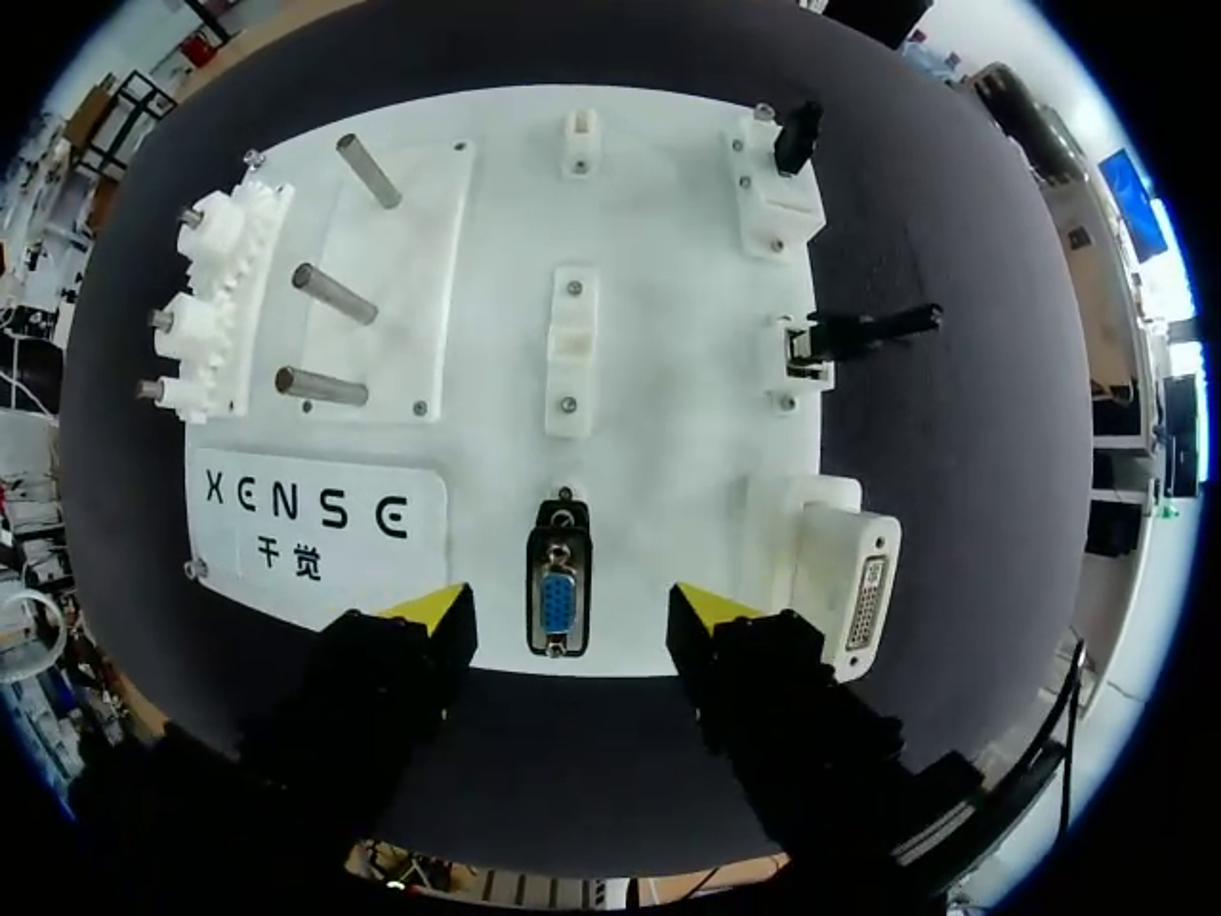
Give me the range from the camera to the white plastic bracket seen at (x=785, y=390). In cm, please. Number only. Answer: 12.8
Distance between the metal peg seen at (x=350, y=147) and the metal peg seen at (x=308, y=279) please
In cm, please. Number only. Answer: 4.9
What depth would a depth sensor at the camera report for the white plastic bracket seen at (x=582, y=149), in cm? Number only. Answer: 12.5
